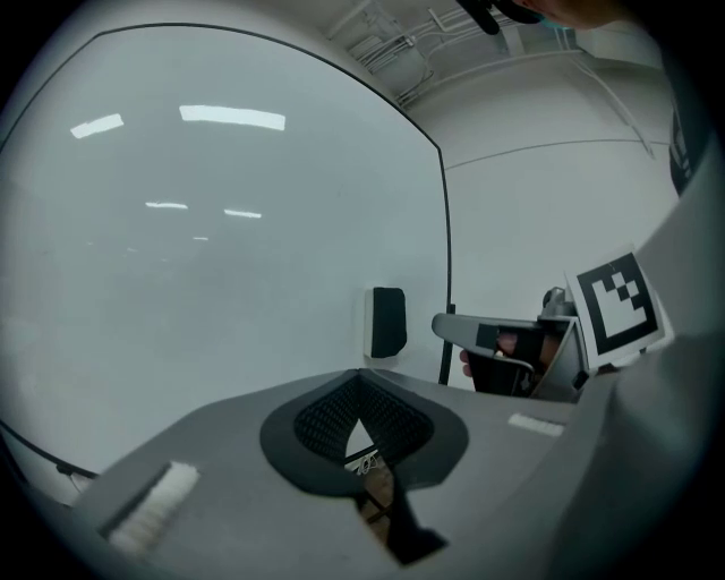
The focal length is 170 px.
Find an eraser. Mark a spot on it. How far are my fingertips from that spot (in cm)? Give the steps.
Where the fingertips would meet: pixel (373, 366), depth ≈ 11.0 cm
Eraser: pixel (387, 322), depth ≈ 25.3 cm
Forward = object depth - fingertip depth = 25.3 - 11.0 = 14.3 cm
Right of the fingertips ≈ 3.1 cm
Down from the fingertips ≈ -0.2 cm
Straight-line distance = sqrt(forward^2 + right^2 + down^2) = sqrt(14.3^2 + 3.1^2 + (-0.2)^2) = 14.6 cm
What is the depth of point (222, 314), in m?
0.153
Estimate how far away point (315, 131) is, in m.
0.221
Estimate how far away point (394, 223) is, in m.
0.324
